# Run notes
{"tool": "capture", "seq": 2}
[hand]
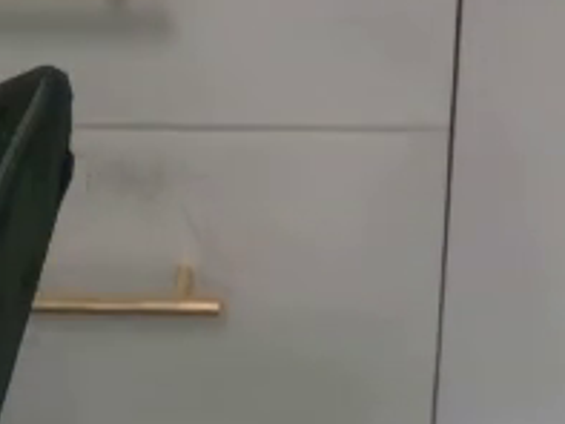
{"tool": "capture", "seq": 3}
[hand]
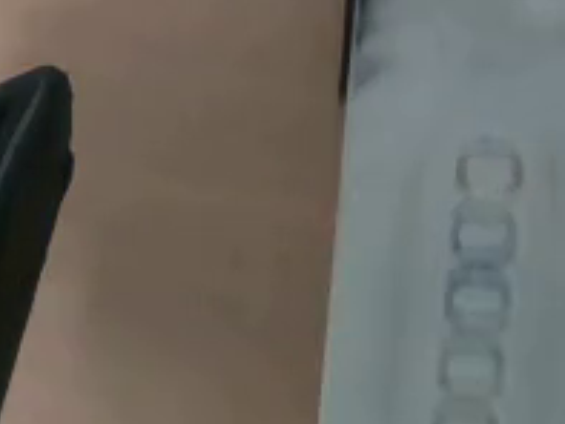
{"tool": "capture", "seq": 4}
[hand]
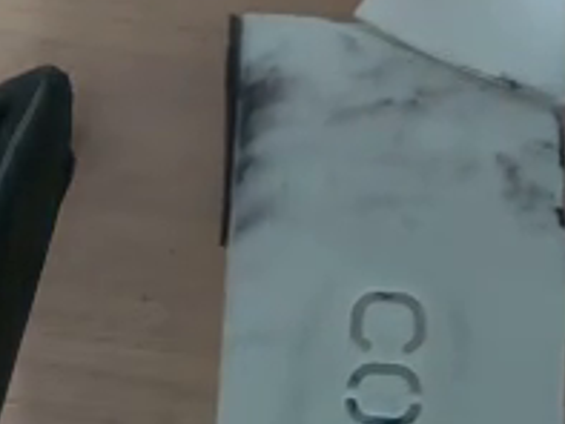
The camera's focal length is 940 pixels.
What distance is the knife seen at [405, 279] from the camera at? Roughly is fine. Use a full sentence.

The knife seen at [405, 279] is at a depth of 110 millimeters.

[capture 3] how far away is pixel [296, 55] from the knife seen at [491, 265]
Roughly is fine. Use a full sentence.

The distance from the knife seen at [491, 265] to pixel [296, 55] is 45 millimeters.

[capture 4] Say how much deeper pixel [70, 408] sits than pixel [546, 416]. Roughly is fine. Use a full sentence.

Seen from the camera, pixel [70, 408] lies further off than pixel [546, 416] by about 22 millimeters.

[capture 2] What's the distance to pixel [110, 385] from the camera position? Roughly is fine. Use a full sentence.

The camera is separated from pixel [110, 385] by 656 millimeters.

